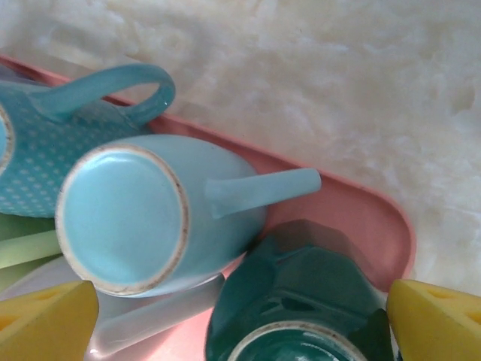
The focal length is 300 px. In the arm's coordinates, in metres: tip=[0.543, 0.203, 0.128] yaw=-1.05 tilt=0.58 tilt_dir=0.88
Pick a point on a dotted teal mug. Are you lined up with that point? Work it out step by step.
Dotted teal mug: at (45, 144)
Spot straight below the gripper: (250, 284)
Offset right in the picture ≈ -0.093 m
Offset up in the picture ≈ 0.057 m
Picture right, in the arm's axes = (cos(yaw), sin(yaw)) = (cos(-1.05), sin(-1.05)) = (0.498, -0.867)
Picture up, in the arm's axes = (-sin(yaw), cos(yaw)) = (0.867, 0.498)
Move = offset right × picture right + offset up × picture up = -0.093 × (0.498, -0.867) + 0.057 × (0.867, 0.498) = (0.003, 0.109) m
New position = tip + move = (0.543, 0.203) + (0.003, 0.109) = (0.546, 0.312) m
Length of the move = √(0.003² + 0.109²) = 0.109 m
Lined up (within 0.02 m)? 0.109 ≥ 0.02, so no
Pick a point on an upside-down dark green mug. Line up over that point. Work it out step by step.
Upside-down dark green mug: at (301, 301)
Spot straight below the gripper: (250, 284)
Offset right in the picture ≈ 0.018 m
Offset up in the picture ≈ -0.001 m
Picture right, in the arm's axes = (cos(yaw), sin(yaw)) = (cos(-1.05), sin(-1.05)) = (0.498, -0.867)
Picture up, in the arm's axes = (-sin(yaw), cos(yaw)) = (0.867, 0.498)
Move = offset right × picture right + offset up × picture up = 0.018 × (0.498, -0.867) + (-0.001) × (0.867, 0.498) = (0.008, -0.016) m
New position = tip + move = (0.543, 0.203) + (0.008, -0.016) = (0.551, 0.187) m
Length of the move = √(0.008² + (-0.016)²) = 0.018 m
Lined up before moving (within 0.02 m)? 0.018 < 0.02, so yes
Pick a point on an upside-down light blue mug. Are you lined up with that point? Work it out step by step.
Upside-down light blue mug: at (128, 218)
Spot straight below the gripper: (250, 284)
Offset right in the picture ≈ -0.043 m
Offset up in the picture ≈ 0.025 m
Picture right, in the arm's axes = (cos(yaw), sin(yaw)) = (cos(-1.05), sin(-1.05)) = (0.498, -0.867)
Picture up, in the arm's axes = (-sin(yaw), cos(yaw)) = (0.867, 0.498)
Move = offset right × picture right + offset up × picture up = -0.043 × (0.498, -0.867) + 0.025 × (0.867, 0.498) = (0.000, 0.050) m
New position = tip + move = (0.543, 0.203) + (0.000, 0.050) = (0.543, 0.253) m
Length of the move = √(0.000² + 0.050²) = 0.050 m
Lined up (within 0.02 m)? 0.050 ≥ 0.02, so no
